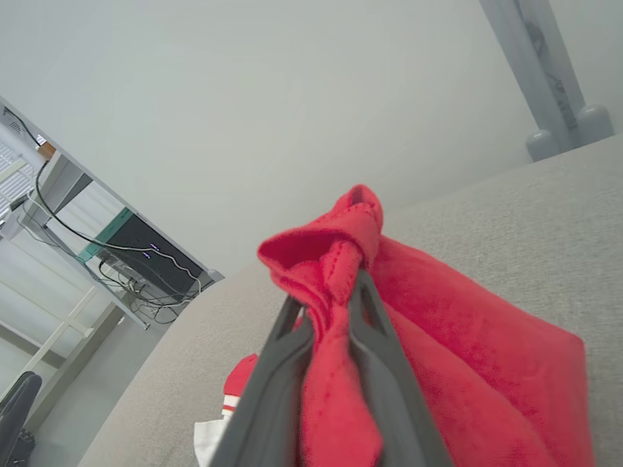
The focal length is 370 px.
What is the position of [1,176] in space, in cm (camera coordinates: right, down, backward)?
(-177.8, -32.5, -218.4)

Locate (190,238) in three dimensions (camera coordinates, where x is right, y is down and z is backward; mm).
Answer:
(-351, 15, -1100)

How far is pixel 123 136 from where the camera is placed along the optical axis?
91.4 centimetres

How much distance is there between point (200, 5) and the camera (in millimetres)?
631

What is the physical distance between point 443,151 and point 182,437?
560 mm

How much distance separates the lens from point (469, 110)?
0.571 metres

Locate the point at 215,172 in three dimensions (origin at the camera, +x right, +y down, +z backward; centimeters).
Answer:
(-22.1, -14.2, -87.8)

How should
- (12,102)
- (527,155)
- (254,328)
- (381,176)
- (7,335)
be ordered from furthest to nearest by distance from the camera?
(7,335)
(12,102)
(381,176)
(527,155)
(254,328)

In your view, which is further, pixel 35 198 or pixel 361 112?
pixel 35 198

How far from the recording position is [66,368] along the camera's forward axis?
2.074m

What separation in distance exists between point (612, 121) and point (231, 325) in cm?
60.5

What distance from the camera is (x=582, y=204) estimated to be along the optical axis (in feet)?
0.805

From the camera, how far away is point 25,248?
84.31 inches

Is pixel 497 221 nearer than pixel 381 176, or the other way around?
pixel 497 221

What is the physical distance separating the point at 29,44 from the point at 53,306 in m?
1.829

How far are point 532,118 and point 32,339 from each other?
2.550m

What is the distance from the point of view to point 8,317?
204.0 cm

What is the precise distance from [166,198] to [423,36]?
756 millimetres

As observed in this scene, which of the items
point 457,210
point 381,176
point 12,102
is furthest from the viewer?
point 12,102

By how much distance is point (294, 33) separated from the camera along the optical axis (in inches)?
23.66

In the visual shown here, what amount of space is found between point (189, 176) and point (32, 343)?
6.100 ft

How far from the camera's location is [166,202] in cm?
102.8
